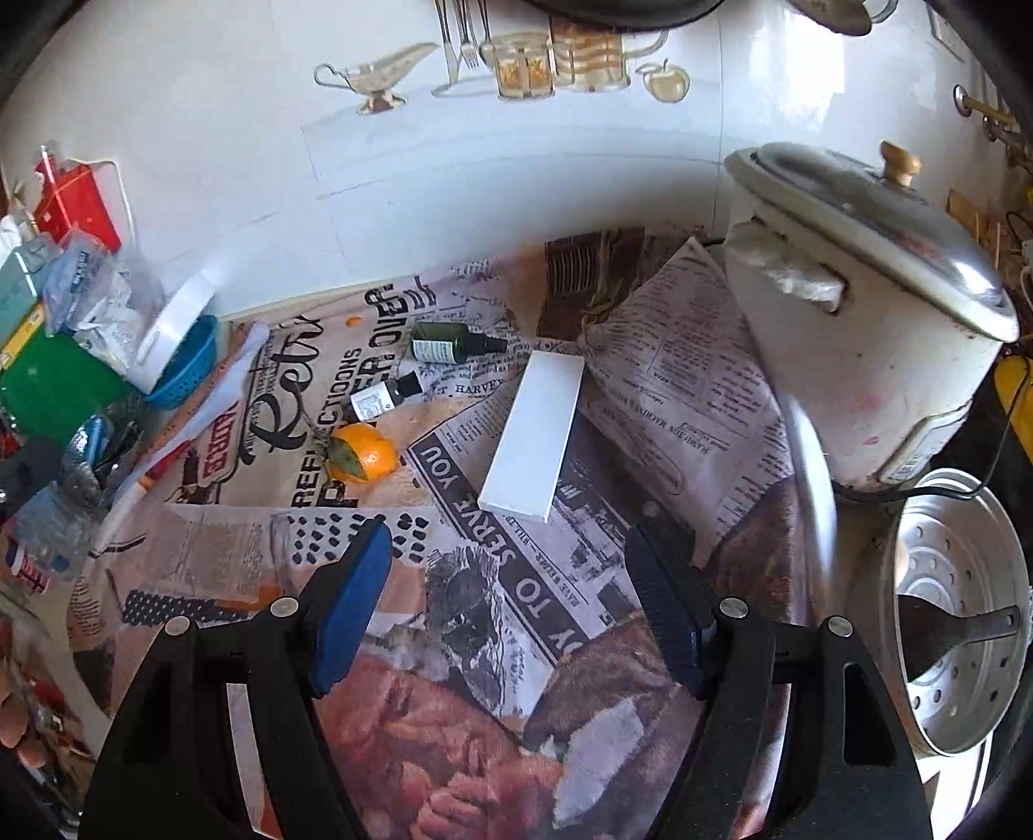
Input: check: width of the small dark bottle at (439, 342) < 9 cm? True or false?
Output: true
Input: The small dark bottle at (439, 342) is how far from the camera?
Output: approximately 36 cm
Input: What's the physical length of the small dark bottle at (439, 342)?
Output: approximately 9 cm
